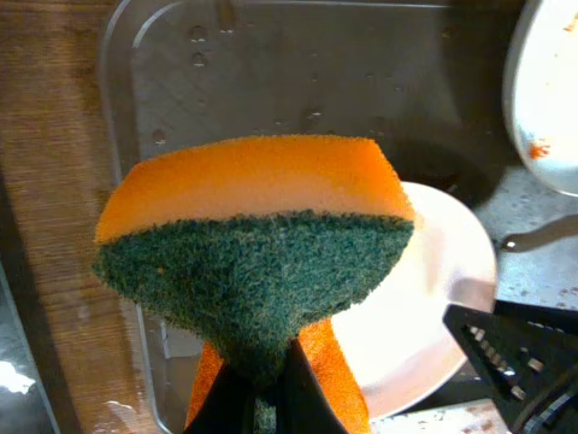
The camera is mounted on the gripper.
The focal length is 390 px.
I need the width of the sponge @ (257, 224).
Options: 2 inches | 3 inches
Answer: 2 inches
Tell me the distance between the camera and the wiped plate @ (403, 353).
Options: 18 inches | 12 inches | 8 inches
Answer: 12 inches
